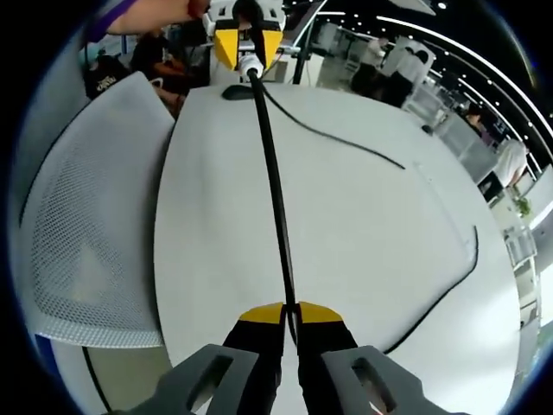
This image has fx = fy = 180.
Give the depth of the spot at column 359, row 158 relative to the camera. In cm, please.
Close to 34.2 centimetres.
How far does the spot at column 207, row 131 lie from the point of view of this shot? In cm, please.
About 31.4 centimetres from the camera.
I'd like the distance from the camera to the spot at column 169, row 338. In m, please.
I'd say 0.130 metres.
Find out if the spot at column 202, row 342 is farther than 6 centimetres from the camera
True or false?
true
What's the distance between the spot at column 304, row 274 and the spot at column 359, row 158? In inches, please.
Approximately 10.5 inches.
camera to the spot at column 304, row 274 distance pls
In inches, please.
That's 7.9 inches.
